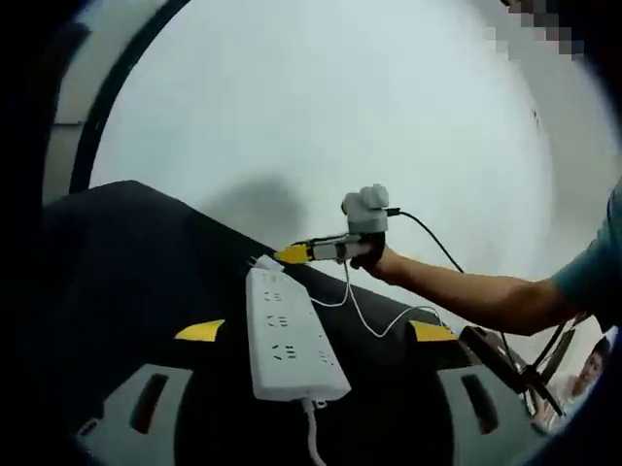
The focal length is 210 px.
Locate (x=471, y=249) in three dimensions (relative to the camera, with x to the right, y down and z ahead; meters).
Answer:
(0.685, 0.066, 0.709)

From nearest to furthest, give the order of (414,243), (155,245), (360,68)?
(155,245) → (360,68) → (414,243)

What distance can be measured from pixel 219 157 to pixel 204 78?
0.210m

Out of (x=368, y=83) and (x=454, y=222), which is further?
(x=454, y=222)

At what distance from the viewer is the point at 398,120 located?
0.459 meters

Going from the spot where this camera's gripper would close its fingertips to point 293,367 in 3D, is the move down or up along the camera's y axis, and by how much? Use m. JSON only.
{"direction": "down", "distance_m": 0.070}

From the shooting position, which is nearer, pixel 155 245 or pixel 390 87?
pixel 155 245

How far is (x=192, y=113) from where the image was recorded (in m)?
0.351

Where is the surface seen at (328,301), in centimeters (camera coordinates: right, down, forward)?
(2.8, 13.9, 41.1)

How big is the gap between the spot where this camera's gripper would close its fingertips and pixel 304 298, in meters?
0.181

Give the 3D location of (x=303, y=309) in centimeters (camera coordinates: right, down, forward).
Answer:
(-1.5, 10.1, 26.5)

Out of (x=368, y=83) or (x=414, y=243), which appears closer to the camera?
(x=368, y=83)

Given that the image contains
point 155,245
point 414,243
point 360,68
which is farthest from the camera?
point 414,243

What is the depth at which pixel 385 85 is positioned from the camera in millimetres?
416

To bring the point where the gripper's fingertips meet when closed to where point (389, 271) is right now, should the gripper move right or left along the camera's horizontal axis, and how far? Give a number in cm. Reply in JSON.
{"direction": "right", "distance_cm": 13.6}

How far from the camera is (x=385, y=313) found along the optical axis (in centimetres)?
51.5

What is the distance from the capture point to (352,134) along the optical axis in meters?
0.452

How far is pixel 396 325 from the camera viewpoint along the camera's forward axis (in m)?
0.468

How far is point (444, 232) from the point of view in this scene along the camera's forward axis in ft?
2.064

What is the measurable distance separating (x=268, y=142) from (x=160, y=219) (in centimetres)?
27.9

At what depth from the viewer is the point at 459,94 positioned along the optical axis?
45.5 cm

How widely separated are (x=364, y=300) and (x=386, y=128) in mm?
458

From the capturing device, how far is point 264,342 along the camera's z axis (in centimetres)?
17.7

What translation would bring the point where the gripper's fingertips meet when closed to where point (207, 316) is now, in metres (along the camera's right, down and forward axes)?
(-0.119, 0.044, 0.074)

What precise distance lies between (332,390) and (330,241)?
0.228m

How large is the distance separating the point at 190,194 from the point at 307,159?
0.288 metres

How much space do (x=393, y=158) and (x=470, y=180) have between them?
38.0cm
